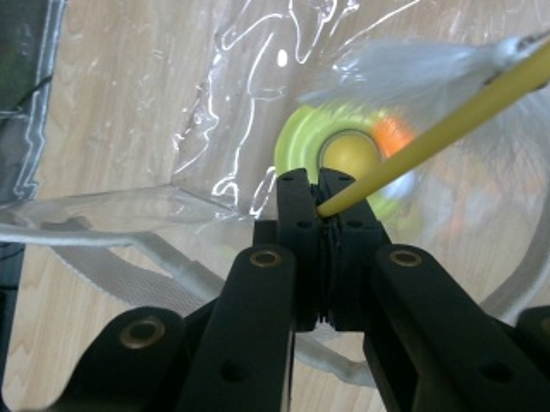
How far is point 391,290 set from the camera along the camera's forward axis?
2.74 inches

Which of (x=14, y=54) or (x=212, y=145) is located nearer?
(x=212, y=145)

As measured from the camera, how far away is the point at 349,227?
87mm

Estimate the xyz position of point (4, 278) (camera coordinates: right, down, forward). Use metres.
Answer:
(-0.885, 0.239, 1.237)

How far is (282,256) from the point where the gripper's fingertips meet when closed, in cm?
3.4

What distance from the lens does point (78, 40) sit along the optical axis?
1.158 feet

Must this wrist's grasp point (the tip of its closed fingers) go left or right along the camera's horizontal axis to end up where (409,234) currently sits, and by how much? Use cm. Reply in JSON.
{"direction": "right", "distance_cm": 9.7}

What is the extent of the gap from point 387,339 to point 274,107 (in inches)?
10.58

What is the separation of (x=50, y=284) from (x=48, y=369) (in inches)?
3.79

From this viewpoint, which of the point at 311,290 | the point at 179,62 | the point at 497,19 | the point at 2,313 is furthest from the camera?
the point at 2,313

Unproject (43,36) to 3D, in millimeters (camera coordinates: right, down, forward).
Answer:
(-675, -495, 1102)

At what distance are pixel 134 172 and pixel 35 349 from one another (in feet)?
0.755

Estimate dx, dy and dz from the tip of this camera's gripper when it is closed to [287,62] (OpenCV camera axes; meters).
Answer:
(-0.002, -0.122, 0.201)

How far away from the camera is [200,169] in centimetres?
33.9

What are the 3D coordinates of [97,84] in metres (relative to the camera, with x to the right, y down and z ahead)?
(-0.167, -0.114, 0.354)

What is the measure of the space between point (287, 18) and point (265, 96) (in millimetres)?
66

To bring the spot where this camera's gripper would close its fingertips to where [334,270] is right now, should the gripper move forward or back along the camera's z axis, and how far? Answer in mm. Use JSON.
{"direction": "back", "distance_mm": 24}

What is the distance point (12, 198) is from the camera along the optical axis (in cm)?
119.2

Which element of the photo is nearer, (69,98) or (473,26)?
(473,26)

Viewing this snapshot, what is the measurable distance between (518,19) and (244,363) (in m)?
0.327

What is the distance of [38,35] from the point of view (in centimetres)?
110.5

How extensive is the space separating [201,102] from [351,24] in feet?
0.463

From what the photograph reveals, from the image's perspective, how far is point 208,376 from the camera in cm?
5.1

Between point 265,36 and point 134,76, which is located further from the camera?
point 134,76

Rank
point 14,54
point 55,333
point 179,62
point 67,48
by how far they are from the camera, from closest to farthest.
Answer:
point 179,62
point 67,48
point 55,333
point 14,54

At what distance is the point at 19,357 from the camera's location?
412 mm

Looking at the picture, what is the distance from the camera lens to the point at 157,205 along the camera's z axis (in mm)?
342
